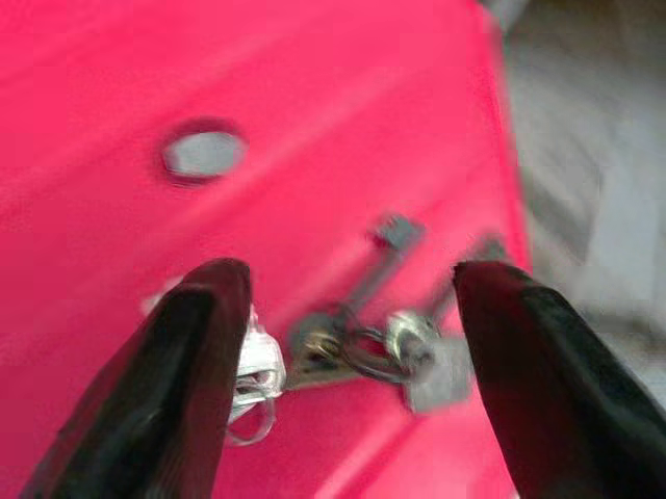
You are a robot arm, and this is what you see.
Need depth of the keys at (x=354, y=348) from the camera.
[A] 9 cm
[B] 6 cm
[C] 14 cm
C
Tell me how far into the scene the surface at (x=284, y=186) sits, measured from the camera.
[A] 33 cm
[B] 15 cm
B
What's nearer the camera in this picture, the surface at (x=478, y=209) or the surface at (x=95, y=141)?
[A] the surface at (x=478, y=209)
[B] the surface at (x=95, y=141)
B
depth of the surface at (x=519, y=224)
[A] 84 cm
[B] 18 cm
[C] 180 cm
[D] 39 cm
B
Would you say the surface at (x=139, y=124) lies more than 30 cm from where the camera is?
[A] No
[B] Yes
A
What distance is the surface at (x=415, y=423) from the camera at?
[A] 14 cm
[B] 5 cm
[C] 8 cm
A
If I'm looking through this camera, how far away is the surface at (x=321, y=119)?
[A] 9 cm
[B] 16 cm
B
What's the spatial distance between the surface at (x=519, y=224) and the surface at (x=95, y=141)?
[A] 17 cm
[B] 29 cm
A
